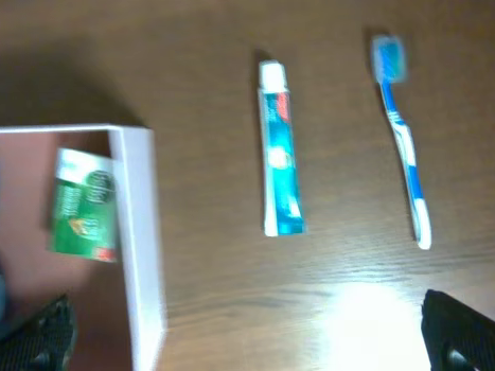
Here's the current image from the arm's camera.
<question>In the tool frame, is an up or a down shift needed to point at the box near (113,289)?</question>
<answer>down</answer>
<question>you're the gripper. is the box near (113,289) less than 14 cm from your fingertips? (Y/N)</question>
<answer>N</answer>
